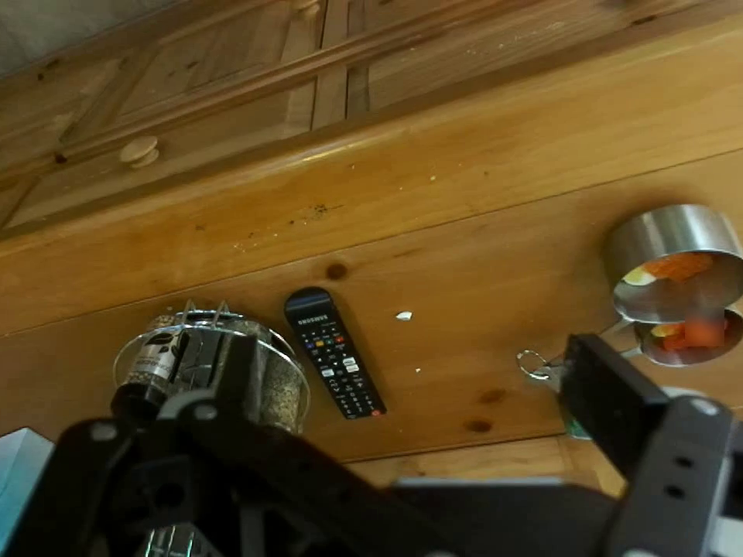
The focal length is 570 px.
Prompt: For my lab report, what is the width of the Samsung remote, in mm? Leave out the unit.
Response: 43

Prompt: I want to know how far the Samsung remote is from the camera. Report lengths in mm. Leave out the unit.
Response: 494

